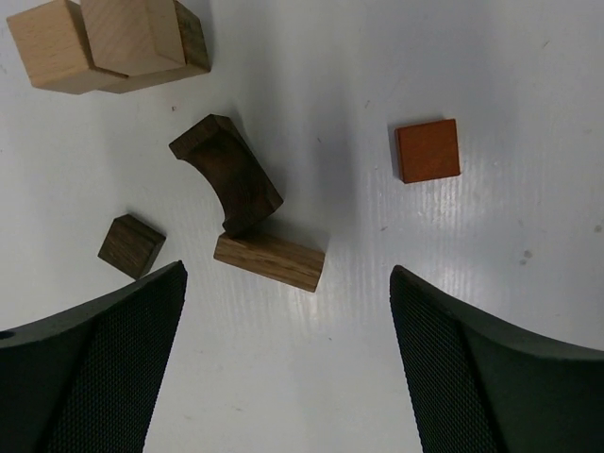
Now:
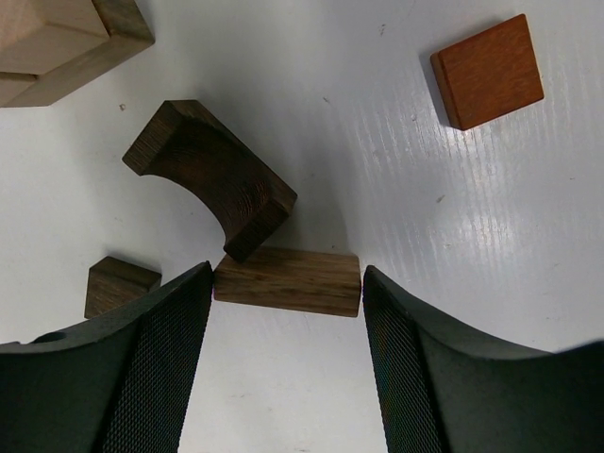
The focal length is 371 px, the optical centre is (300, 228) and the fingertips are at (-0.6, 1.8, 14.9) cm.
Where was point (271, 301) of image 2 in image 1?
[254, 267]
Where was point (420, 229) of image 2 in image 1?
[365, 248]
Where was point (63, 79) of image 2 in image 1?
[141, 81]
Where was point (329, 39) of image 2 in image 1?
[331, 100]
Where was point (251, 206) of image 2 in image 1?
[249, 200]
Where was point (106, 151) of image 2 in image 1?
[152, 136]
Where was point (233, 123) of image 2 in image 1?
[250, 140]
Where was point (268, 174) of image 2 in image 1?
[266, 181]
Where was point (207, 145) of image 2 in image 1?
[229, 151]
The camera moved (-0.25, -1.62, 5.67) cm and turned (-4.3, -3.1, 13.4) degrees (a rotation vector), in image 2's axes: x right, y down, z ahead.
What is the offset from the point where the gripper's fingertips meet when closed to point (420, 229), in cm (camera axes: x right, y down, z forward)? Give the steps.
Same point in image 1: (365, 248)
Lens distortion: small
With the camera's turn undone = (365, 248) rotated by (4.3, 3.1, -13.4) degrees = (385, 202)
Parallax in x = 385 - 420 = -35 px
Pixels from centre = 385 - 300 = 85 px
Depth = (focal length × move right - pixels from centre × move ahead) / parallax = (371 × (-0.25) - 85 × 5.67) / (-35) = (-92.75 - 481.95) / (-35) = -574.7 / (-35) = 16.4 cm
Right of the camera = (x - centre x) × depth / focal length = (420 - 300) × 16.4 / 371 = 5.3 cm
Down from the camera = (y - centre y) × depth / focal length = (229 - 228) × 16.4 / 371 = 0.0 cm
From the fingertips = (right, down, depth) - fingertips = (5.3, 0.0, 16.4) - (-0.6, 1.8, 14.9) = (5.9, -1.8, 1.5) cm
If I closed now, would that point be between the fingertips? no
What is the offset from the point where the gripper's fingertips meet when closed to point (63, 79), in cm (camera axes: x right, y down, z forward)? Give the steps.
Same point in image 1: (141, 81)
Lens distortion: small
With the camera's turn undone = (141, 81) rotated by (4.3, 3.1, -13.4) degrees = (127, 91)
Parallax in x = 127 - 63 = 64 px
Pixels from centre = 127 - 300 = -173 px
Depth = (focal length × move right - pixels from centre × move ahead) / parallax = (371 × (-0.25) - (-173) × 5.67) / 64 = (-92.75 - (-980.91)) / 64 = 888.16 / 64 = 13.9 cm
Right of the camera ≈ -9.0 cm
Down from the camera ≈ -5.7 cm
From the fingertips = (right, down, depth) - fingertips = (-9.0, -5.7, 13.9) - (-0.6, 1.8, 14.9) = (-8.4, -7.5, -1.0) cm
If I closed now, would that point be between the fingertips? no
